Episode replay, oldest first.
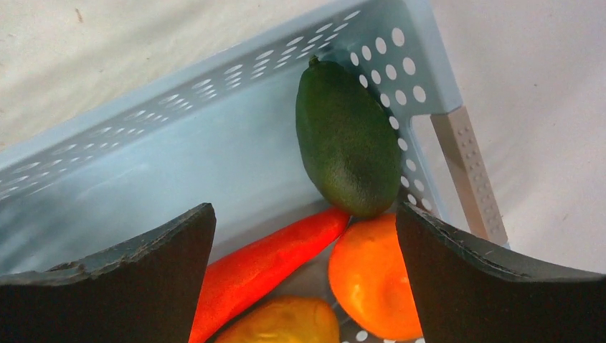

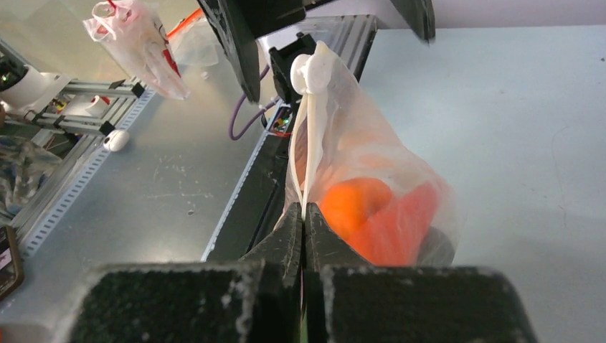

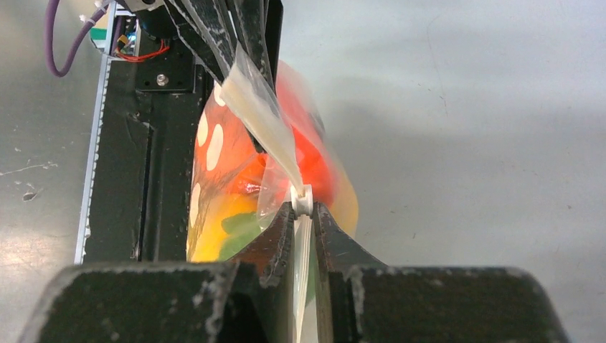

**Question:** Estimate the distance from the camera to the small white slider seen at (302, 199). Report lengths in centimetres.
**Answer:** 14.4

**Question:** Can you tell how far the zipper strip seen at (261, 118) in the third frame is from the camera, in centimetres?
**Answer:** 11.5

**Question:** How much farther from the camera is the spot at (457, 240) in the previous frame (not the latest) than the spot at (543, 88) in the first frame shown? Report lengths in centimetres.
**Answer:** 11.7

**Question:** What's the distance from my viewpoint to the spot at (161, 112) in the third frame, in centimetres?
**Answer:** 38.5

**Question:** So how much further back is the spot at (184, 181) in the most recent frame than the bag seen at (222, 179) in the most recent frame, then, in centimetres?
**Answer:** 17.7

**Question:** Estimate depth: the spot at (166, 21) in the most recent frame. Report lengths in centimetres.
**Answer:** 37.4

